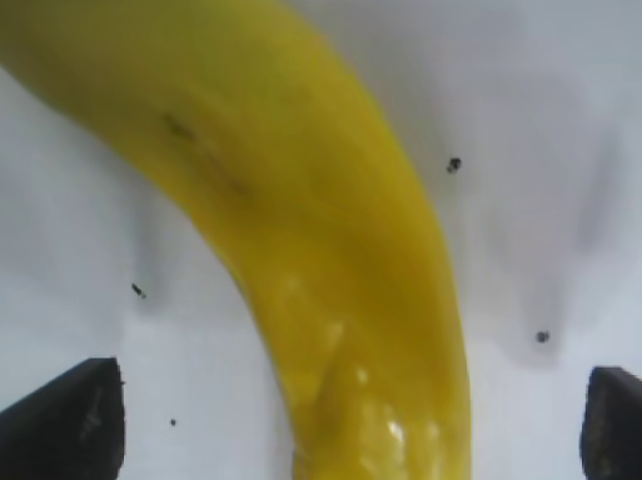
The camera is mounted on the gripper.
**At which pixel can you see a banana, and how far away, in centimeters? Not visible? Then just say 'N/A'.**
(328,306), 10.4 cm

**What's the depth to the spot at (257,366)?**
14.3 cm from the camera.

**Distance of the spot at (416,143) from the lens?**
12.6 cm.

